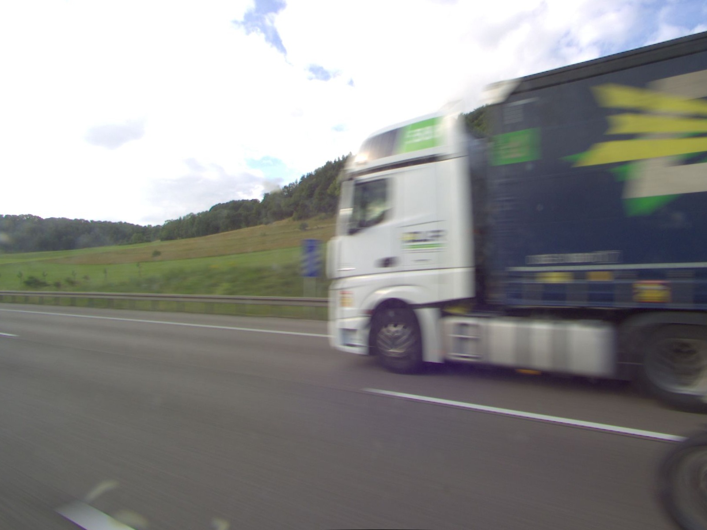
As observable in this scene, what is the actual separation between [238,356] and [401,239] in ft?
13.2

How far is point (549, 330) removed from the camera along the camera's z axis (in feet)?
17.5

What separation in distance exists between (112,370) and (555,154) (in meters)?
7.29

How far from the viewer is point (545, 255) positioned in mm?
5451

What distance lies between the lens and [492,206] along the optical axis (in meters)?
5.79

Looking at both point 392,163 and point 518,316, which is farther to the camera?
point 392,163

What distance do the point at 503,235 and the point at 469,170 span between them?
1.01 metres

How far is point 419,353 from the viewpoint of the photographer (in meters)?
6.41

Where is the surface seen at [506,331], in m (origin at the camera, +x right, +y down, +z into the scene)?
(2.07, 0.87, 5.73)

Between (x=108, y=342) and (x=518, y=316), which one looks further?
(x=108, y=342)

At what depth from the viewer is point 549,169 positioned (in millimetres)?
5375

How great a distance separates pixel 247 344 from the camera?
9828 millimetres

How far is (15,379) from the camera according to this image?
6691 mm

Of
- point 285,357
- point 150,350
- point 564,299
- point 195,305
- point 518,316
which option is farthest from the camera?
point 195,305

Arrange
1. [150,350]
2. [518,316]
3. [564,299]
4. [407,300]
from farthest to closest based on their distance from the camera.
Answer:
[150,350]
[407,300]
[518,316]
[564,299]

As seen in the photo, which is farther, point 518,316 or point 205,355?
point 205,355

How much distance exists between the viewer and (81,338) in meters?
11.1

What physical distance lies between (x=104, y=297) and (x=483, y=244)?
2750 cm

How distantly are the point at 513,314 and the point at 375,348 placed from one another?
216 cm

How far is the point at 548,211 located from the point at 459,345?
2.12 metres

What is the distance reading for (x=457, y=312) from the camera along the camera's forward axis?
21.1ft

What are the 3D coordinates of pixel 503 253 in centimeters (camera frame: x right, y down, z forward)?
(202, -15, 568)

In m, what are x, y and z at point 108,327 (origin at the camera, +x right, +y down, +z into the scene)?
(-7.39, 1.82, 13.54)
